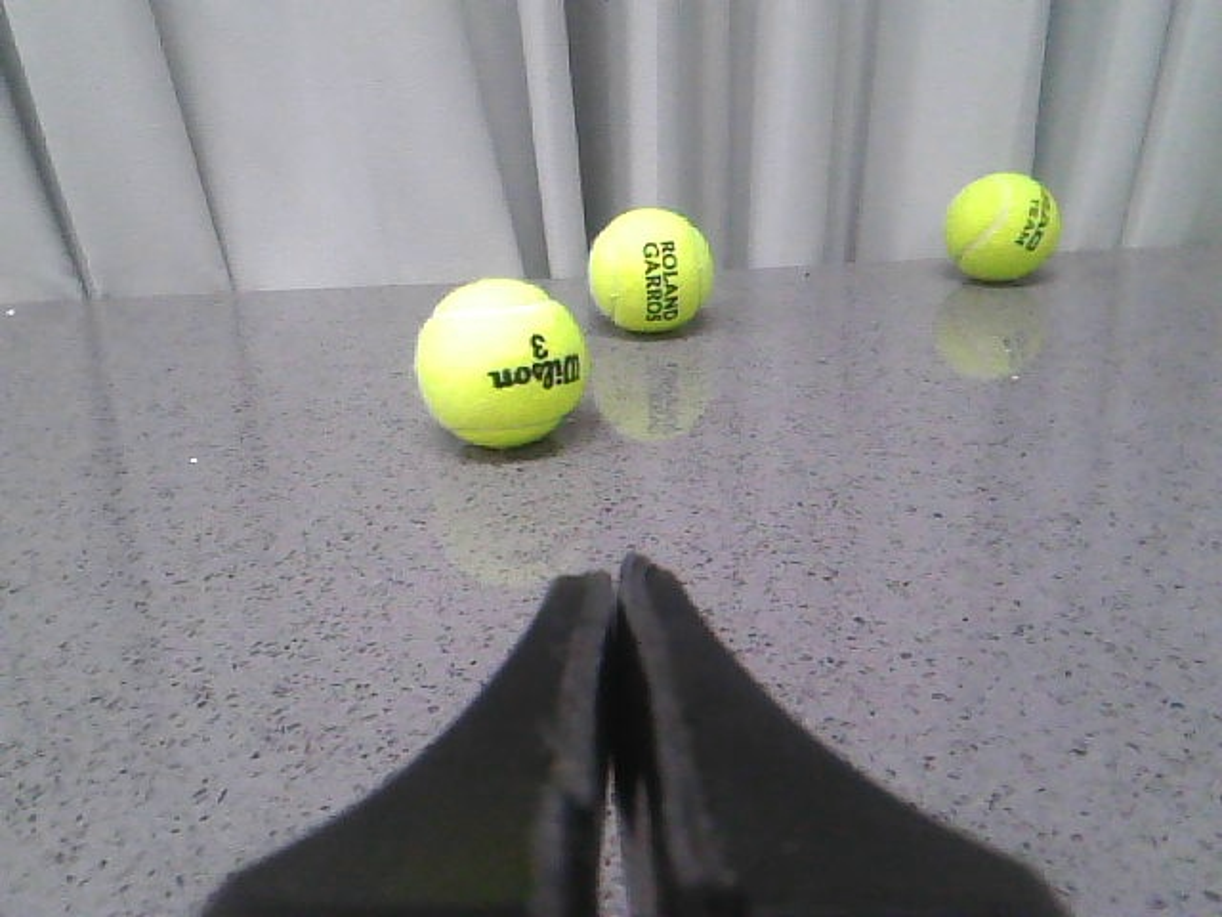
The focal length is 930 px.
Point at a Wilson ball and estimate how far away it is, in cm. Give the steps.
Pixel: (499, 362)
Edges: (415, 363), (589, 363)
Apparent size = 589 - 415 = 174 px
Physical size ≈ 6.7 cm
Depth = focal length × physical size / apparent size = 930 × 6.7 / 174 = 35.8 cm
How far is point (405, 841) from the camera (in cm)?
6.3
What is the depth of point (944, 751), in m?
0.22
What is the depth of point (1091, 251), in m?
0.65
